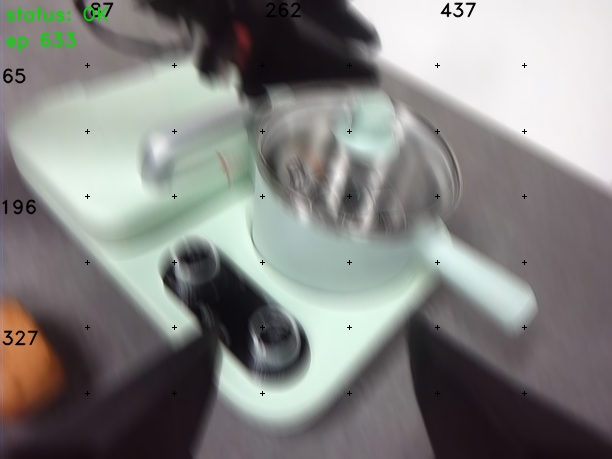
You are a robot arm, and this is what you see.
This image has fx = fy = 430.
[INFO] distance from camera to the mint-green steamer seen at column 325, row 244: 29 cm
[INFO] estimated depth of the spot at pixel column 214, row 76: 28 cm
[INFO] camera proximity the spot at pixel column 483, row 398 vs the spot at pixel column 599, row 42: the spot at pixel column 483, row 398
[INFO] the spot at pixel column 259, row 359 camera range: 29 cm
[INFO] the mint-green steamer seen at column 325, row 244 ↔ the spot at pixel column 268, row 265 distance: 7 cm
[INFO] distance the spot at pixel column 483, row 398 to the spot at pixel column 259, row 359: 23 cm
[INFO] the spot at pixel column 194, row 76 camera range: 46 cm
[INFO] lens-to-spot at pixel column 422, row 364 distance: 11 cm
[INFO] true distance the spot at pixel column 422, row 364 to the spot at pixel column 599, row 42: 60 cm
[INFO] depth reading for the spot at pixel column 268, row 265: 35 cm
